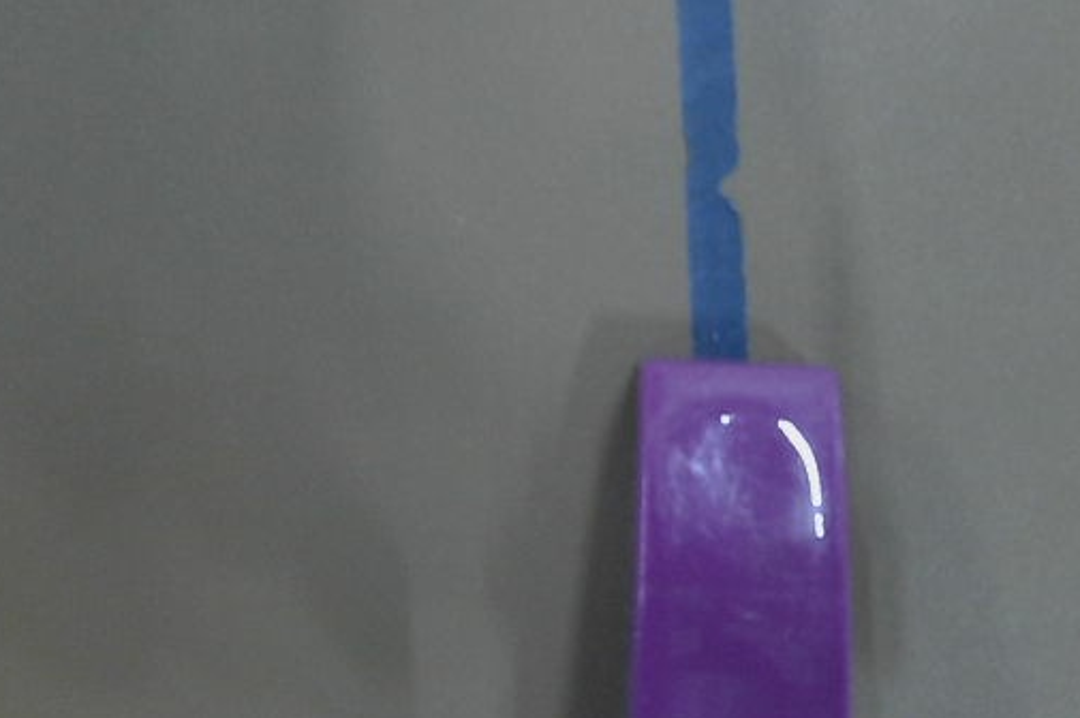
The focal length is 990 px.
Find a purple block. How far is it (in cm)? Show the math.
Pixel: (743, 569)
Opposite edges: (638, 571), (847, 571)
Apparent size = 847 - 638 = 209 px
True size ≈ 3.0 cm
Distance = focal length · true size / apparent size = 990 · 3.0 / 209 = 14.2 cm
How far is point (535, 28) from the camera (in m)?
0.176
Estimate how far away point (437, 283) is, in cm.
17.3
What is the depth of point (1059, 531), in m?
0.175
